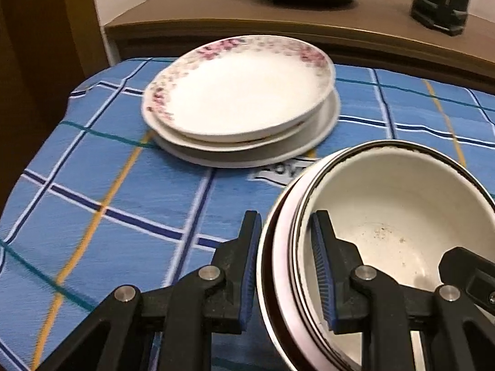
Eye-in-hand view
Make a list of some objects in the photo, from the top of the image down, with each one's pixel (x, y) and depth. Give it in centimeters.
1. white floral plate: [247, 88], 30.5 cm
2. white floral plate: [321, 124], 26.7 cm
3. white floral plate: [164, 131], 21.0 cm

